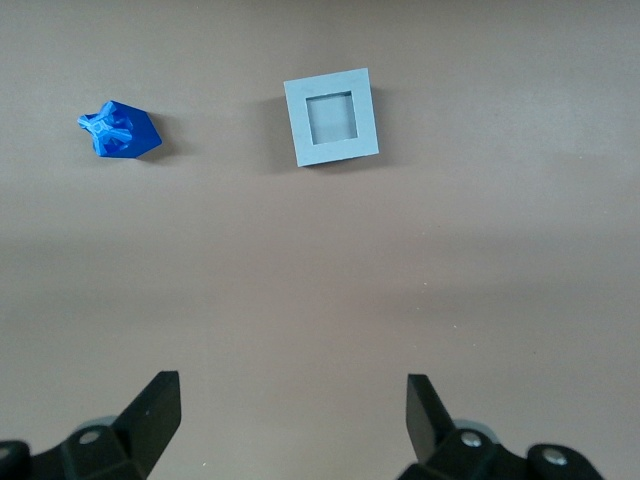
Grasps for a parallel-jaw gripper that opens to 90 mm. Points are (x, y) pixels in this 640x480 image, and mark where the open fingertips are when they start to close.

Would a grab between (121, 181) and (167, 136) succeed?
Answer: No

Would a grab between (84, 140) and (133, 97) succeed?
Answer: Yes

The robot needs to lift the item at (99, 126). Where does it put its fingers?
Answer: [[87, 98], [129, 171]]

